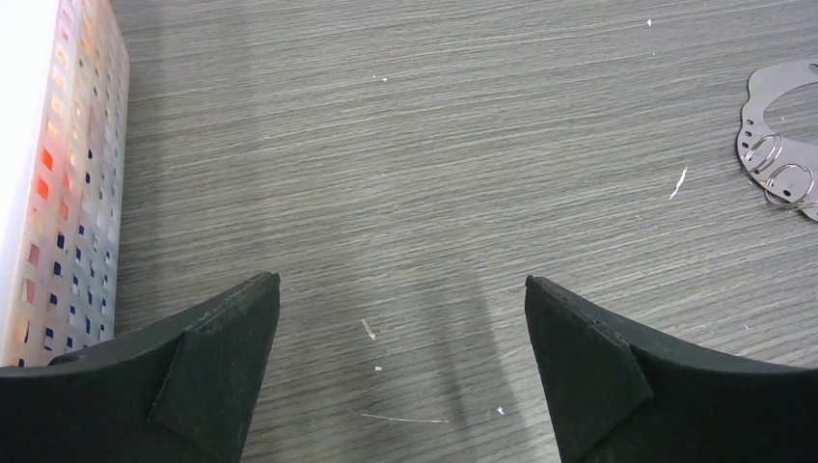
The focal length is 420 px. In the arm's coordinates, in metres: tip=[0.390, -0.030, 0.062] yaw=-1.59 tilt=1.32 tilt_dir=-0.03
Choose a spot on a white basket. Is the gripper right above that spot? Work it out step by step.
White basket: at (64, 92)
Spot straight below the gripper: (399, 318)
Error right in the image ≈ -0.122 m
Error up in the image ≈ 0.062 m
Image right, in the arm's axes = (cos(yaw), sin(yaw)) = (cos(-1.59), sin(-1.59)) = (-0.019, -1.000)
Image up, in the arm's axes = (-sin(yaw), cos(yaw)) = (1.000, -0.019)
Move = error right * image right + error up * image up = -0.122 * (-0.019, -1.000) + 0.062 * (1.000, -0.019) = (0.064, 0.121) m
Goal = tip + move = (0.390, -0.030) + (0.064, 0.121) = (0.454, 0.091) m
Length of the move = sqrt(0.064^2 + 0.121^2) = 0.137 m
Lined up (within 0.02 m)? 0.137 >= 0.02, so no
